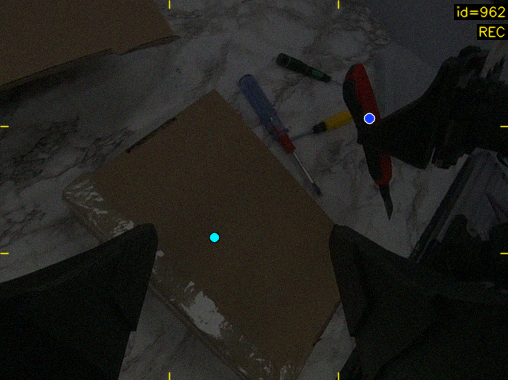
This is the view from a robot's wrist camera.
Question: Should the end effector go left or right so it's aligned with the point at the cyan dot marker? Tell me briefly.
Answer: Left, I think.

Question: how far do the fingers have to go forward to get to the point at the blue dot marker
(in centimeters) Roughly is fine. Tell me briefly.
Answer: Approx. 20 centimetres.

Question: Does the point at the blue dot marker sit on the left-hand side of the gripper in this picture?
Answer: no

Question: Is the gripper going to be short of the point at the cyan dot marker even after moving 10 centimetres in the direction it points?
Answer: no

